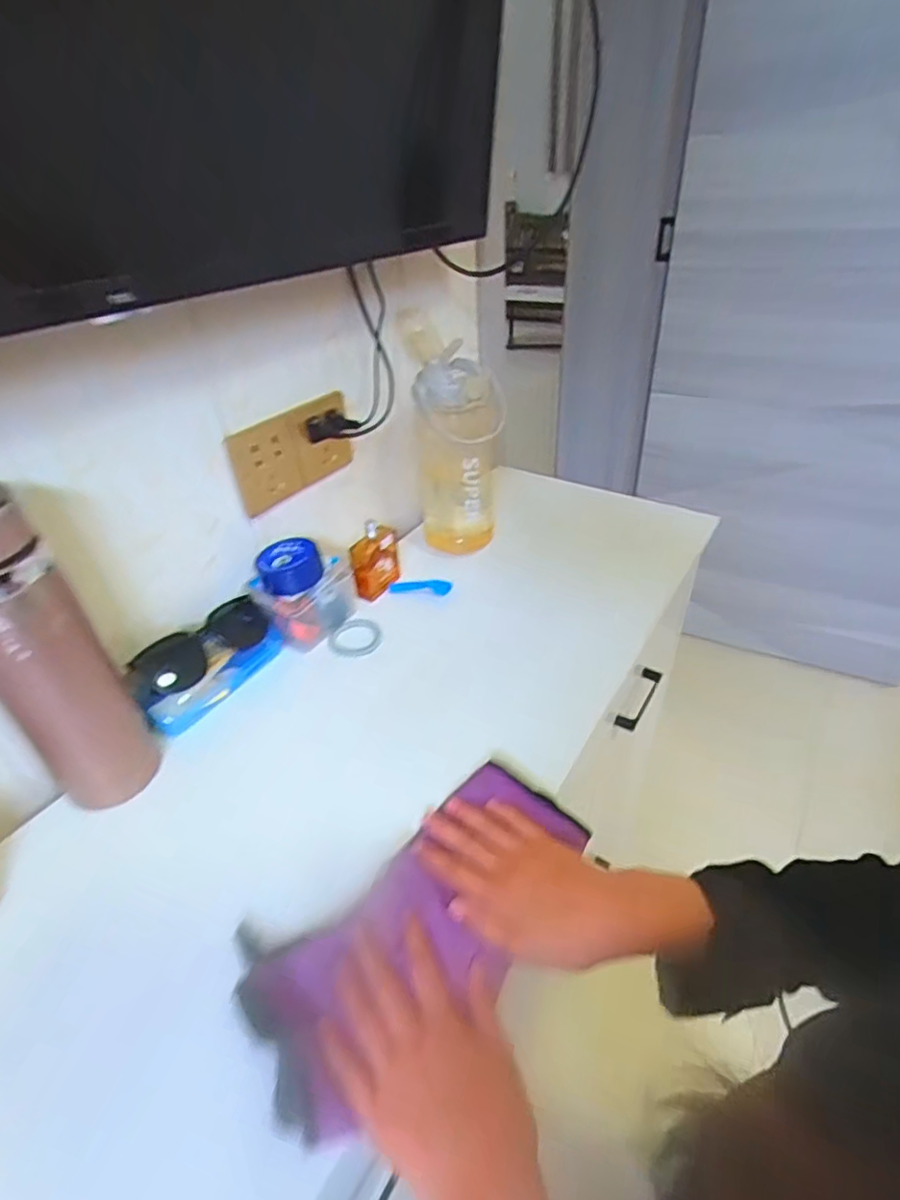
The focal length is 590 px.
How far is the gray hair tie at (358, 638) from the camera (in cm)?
69.0
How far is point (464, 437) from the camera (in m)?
0.73
